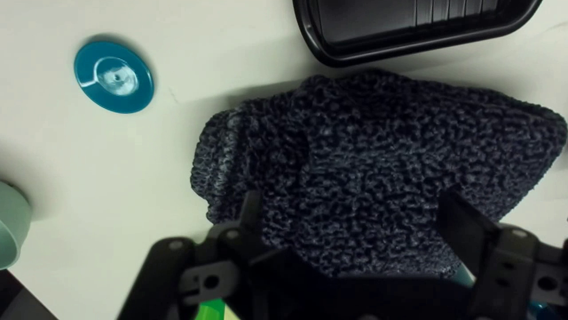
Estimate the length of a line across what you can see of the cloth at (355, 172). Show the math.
True size ≈ 38.2 cm
Edge pixels: (197, 145), (518, 201)
Size in the image = √((518 - 197)² + (201 - 145)²) = 326 px
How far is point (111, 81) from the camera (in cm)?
42.7
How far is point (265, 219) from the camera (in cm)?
36.2
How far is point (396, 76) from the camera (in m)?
0.388
